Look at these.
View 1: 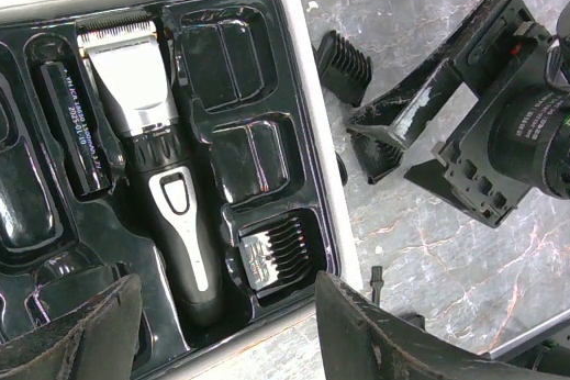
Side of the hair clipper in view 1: left.
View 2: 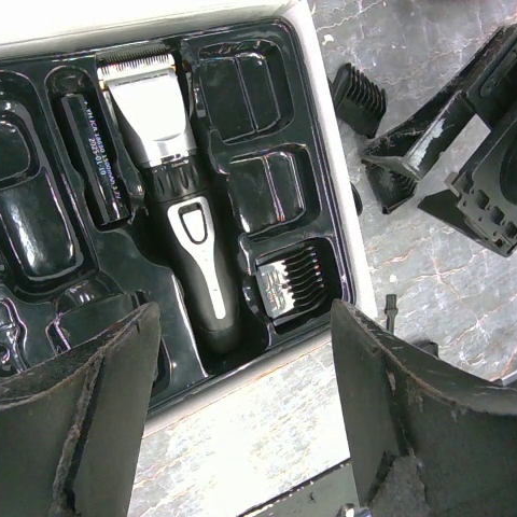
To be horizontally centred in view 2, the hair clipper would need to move right.
